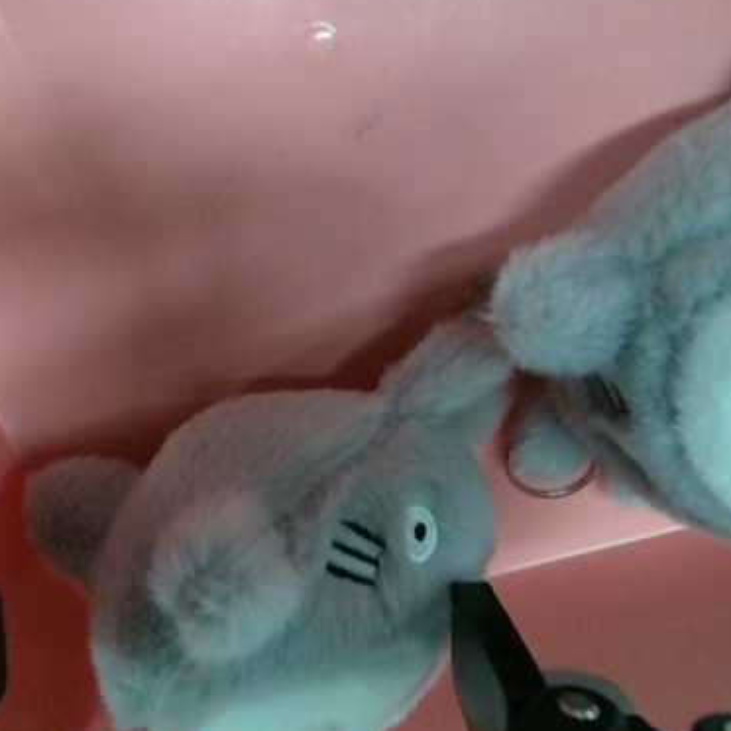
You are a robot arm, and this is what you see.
Is the plush toy located at 266,572 less than 10 cm from the gripper's fingertips? Write 1 for yes and 0 for no.

1

